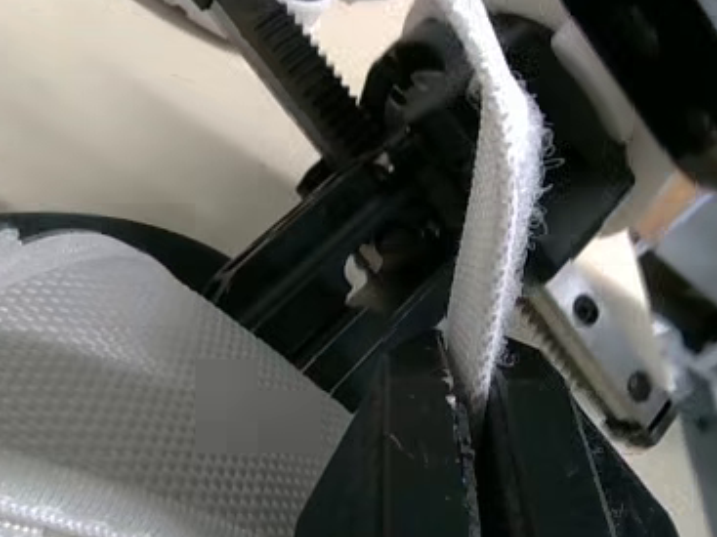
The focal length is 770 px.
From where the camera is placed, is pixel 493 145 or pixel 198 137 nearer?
pixel 493 145

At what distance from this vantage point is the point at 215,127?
0.773ft

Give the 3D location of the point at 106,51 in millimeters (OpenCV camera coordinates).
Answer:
(-72, -62, 225)

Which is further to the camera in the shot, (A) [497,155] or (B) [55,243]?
(B) [55,243]

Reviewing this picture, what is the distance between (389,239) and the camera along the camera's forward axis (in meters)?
0.130

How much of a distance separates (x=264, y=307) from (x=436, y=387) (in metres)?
0.052

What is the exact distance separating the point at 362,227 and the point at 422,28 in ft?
0.133

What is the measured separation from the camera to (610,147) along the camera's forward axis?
0.418 ft

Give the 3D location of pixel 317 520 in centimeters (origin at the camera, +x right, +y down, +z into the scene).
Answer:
(-0.4, 2.2, 6.6)

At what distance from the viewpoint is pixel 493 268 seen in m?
0.087

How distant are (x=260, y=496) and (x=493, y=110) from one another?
5.4cm

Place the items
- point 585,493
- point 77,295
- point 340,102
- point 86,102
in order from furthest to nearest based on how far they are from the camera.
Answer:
point 86,102 → point 340,102 → point 77,295 → point 585,493

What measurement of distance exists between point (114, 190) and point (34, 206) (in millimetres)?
23

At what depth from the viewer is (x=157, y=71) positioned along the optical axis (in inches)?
9.24

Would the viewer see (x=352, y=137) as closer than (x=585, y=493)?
No

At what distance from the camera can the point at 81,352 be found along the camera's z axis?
9.9 centimetres

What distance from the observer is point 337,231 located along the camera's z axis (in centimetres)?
12.7

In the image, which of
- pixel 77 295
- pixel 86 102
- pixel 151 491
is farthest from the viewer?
pixel 86 102

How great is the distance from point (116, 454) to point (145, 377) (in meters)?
0.013

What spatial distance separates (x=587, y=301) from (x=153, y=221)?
0.363 feet

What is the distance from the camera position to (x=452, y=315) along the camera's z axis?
0.306 ft

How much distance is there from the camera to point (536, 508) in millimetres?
61

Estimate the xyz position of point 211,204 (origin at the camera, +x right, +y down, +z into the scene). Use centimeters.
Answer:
(-4.0, -1.8, 21.3)
